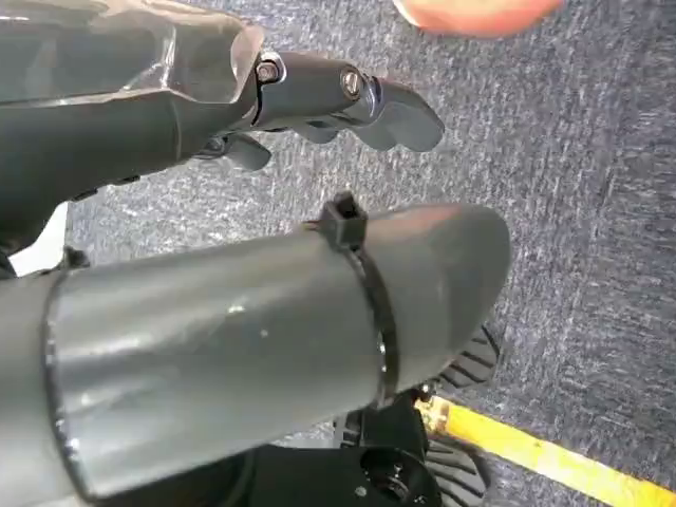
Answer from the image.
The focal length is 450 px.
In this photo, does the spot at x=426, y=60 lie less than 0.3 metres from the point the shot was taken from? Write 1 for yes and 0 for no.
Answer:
0
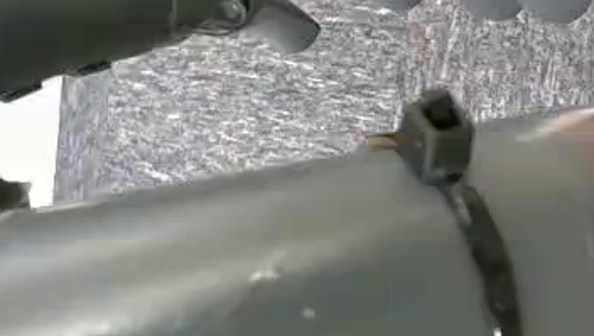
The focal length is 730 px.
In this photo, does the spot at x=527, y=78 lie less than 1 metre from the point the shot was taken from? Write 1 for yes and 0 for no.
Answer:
1
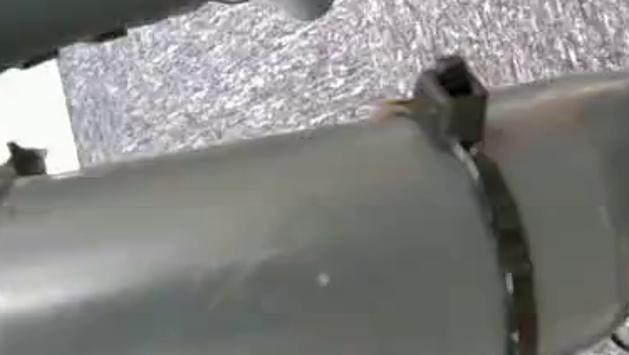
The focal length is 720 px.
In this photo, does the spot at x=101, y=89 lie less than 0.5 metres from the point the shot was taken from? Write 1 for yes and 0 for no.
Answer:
0
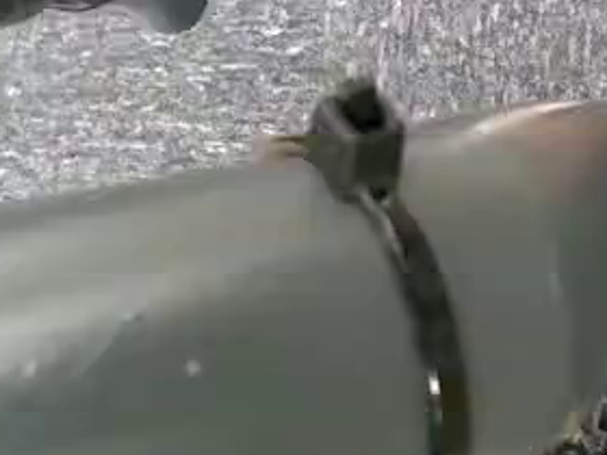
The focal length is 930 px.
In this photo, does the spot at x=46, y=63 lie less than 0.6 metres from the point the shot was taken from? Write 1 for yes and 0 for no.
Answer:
0
